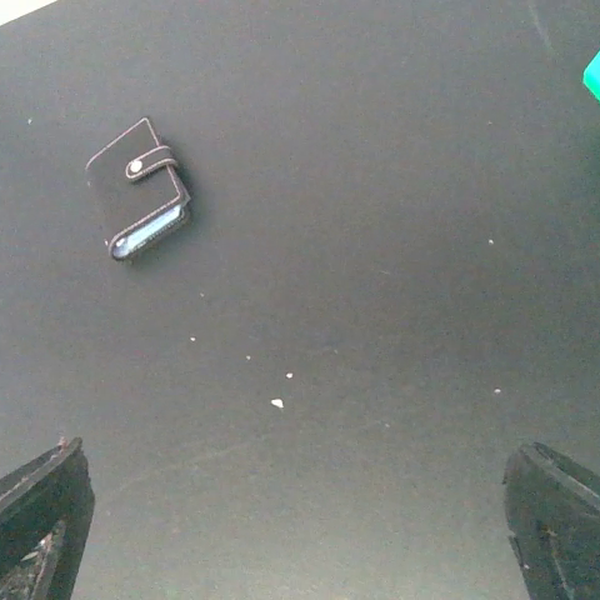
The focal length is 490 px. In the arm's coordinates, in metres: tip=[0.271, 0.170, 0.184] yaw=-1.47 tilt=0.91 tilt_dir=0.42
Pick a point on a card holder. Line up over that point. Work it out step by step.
Card holder: pixel (140, 190)
Going straight down, the gripper lands at: (429, 491)
Gap right in the picture: about -0.190 m
Gap up in the picture: about 0.219 m
Picture right, in the arm's axes = (cos(yaw), sin(yaw)) = (cos(-1.47), sin(-1.47)) = (0.101, -0.995)
Picture up, in the arm's axes = (-sin(yaw), cos(yaw)) = (0.995, 0.101)
Move = gap right * picture right + gap up * picture up = -0.190 * (0.101, -0.995) + 0.219 * (0.995, 0.101) = (0.199, 0.211) m
Target = tip + move = (0.271, 0.170) + (0.199, 0.211) = (0.470, 0.381) m
Distance to move = sqrt(0.199^2 + 0.211^2) = 0.290 m
Lined up already (within 0.02 m)? 0.290 >= 0.02, so no
